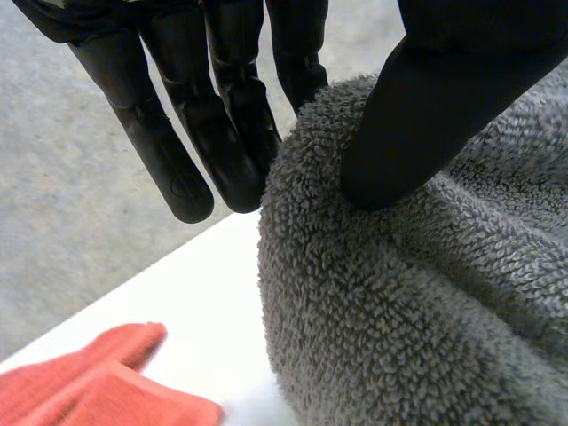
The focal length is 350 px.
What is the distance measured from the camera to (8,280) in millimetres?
507

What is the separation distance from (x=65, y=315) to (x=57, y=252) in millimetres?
104

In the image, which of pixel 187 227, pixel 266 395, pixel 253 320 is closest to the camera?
pixel 266 395

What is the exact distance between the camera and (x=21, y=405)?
0.302 m

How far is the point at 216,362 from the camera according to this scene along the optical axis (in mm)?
292

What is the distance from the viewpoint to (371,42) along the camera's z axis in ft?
2.276

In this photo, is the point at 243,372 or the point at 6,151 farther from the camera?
the point at 6,151

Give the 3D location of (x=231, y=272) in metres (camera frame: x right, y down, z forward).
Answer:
(-0.065, 0.069, 0.424)

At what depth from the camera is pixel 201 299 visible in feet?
1.312

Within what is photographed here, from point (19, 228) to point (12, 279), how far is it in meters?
0.077

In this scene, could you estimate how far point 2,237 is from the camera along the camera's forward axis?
49.5 centimetres

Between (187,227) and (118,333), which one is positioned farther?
(187,227)

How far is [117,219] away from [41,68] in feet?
0.769

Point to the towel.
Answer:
(399,311)

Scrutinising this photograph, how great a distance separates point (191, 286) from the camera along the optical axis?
44.4cm

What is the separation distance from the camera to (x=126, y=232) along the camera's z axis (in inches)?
22.22

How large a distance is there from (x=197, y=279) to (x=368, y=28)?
0.581 metres

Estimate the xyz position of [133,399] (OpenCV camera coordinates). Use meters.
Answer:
(-0.117, 0.142, 0.266)
